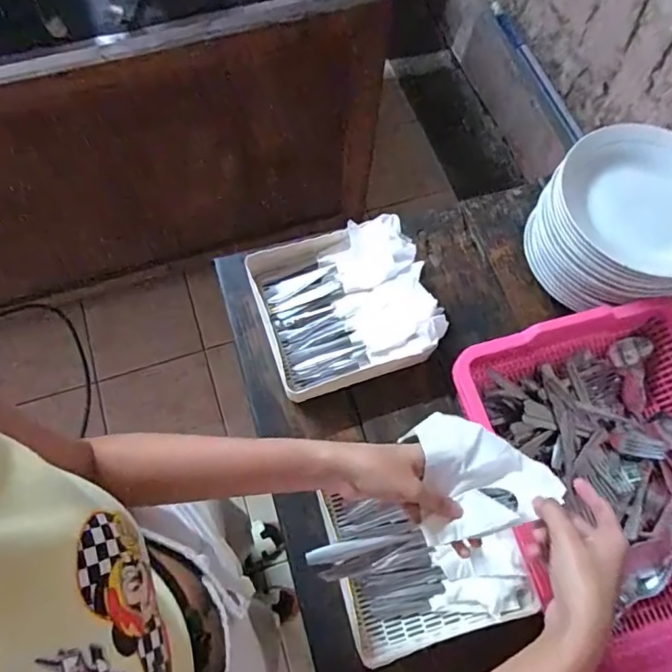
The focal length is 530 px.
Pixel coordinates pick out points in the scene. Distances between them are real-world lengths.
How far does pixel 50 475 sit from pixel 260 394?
495 mm

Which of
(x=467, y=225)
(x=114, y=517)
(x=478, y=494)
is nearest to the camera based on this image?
(x=114, y=517)

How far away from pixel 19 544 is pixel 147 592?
76 mm

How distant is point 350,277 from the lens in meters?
0.741

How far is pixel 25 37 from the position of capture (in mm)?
812

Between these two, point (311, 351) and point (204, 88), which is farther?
point (204, 88)

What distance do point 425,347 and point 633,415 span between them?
0.957ft

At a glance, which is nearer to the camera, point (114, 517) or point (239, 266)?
point (114, 517)

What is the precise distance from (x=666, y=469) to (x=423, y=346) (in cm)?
35.2

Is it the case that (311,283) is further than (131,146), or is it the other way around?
(131,146)

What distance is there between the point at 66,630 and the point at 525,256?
756 millimetres

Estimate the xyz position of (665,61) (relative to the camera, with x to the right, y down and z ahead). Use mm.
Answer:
(772, -644, 1234)

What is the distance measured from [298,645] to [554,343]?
3.112ft

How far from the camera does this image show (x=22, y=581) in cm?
21.1

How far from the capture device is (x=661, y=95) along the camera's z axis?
1.264 m

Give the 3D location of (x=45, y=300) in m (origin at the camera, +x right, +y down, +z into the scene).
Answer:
(-0.725, -0.089, 1.310)

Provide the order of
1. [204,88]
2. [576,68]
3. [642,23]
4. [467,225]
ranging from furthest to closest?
[576,68], [642,23], [204,88], [467,225]

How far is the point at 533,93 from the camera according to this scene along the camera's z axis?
168.8 cm

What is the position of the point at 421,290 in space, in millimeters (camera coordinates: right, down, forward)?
(113, -61, 699)

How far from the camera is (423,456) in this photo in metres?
0.450

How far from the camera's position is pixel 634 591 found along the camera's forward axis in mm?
617

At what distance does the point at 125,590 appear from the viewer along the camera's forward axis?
0.826ft

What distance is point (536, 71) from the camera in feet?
5.404
